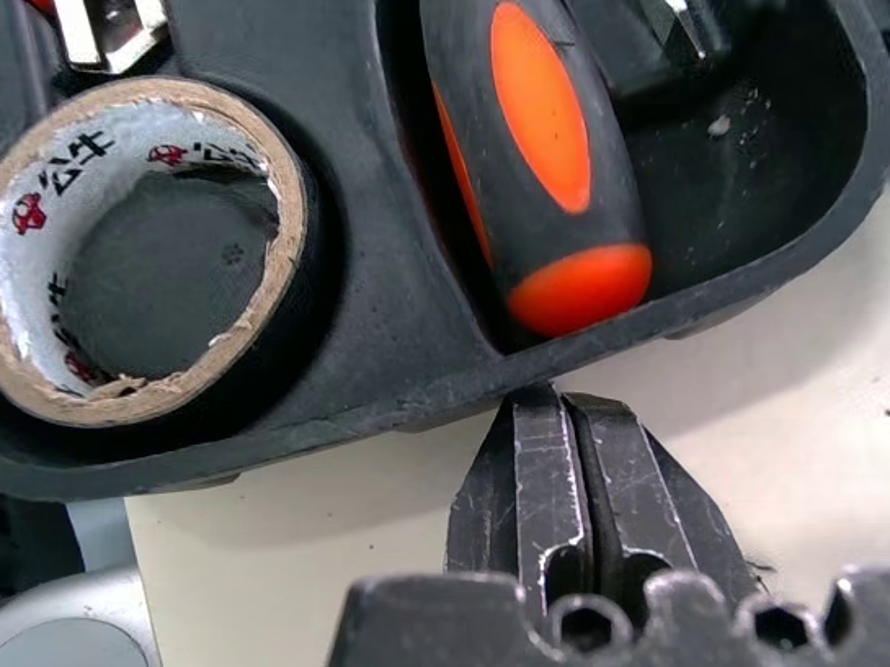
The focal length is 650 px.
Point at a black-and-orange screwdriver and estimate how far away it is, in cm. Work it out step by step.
Position in the image: (539, 154)
Edge pixels: (457, 178), (619, 131)
Size in the image = sqrt((619 - 457)^2 + (178 - 131)^2) = 169 px
True size: about 2.7 cm
Depth = focal length * true size / size in the image = 650 * 2.7 / 169 = 10.4 cm
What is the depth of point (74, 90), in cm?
13.0
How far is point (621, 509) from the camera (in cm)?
6.7
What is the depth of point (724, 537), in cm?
6.6
